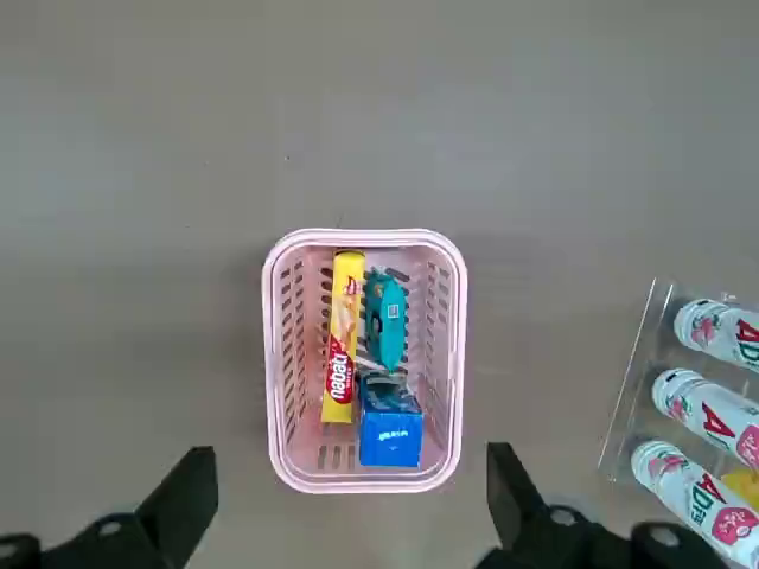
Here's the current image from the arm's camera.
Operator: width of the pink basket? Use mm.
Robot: 198 millimetres
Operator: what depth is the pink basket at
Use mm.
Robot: 462 millimetres
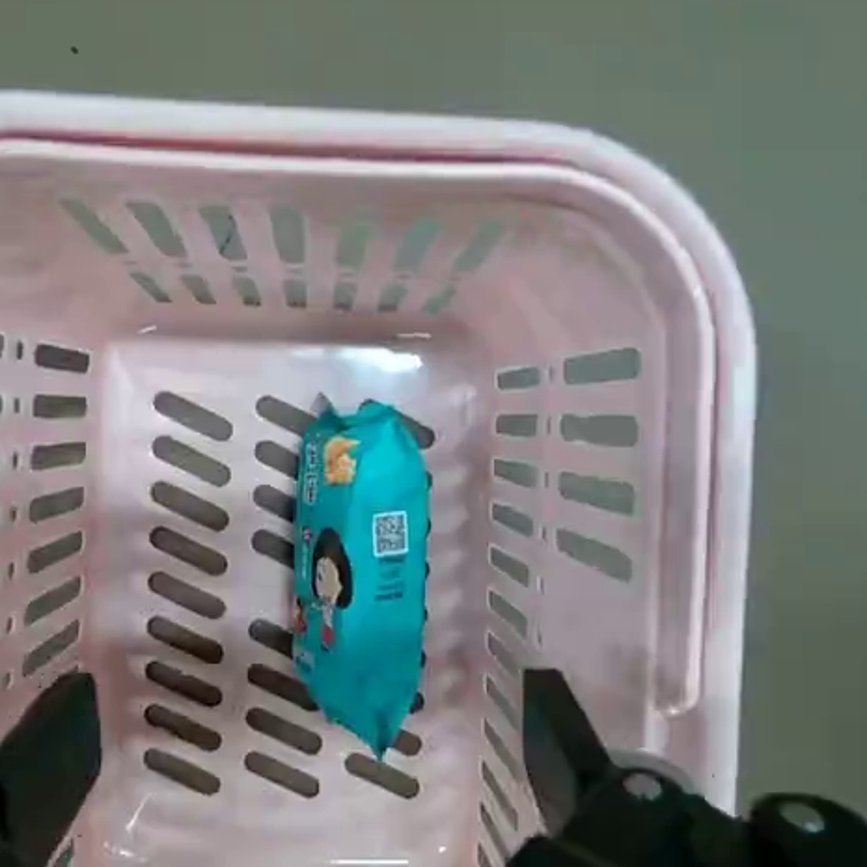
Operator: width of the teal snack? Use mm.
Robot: 49 millimetres
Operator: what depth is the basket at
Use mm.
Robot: 141 millimetres
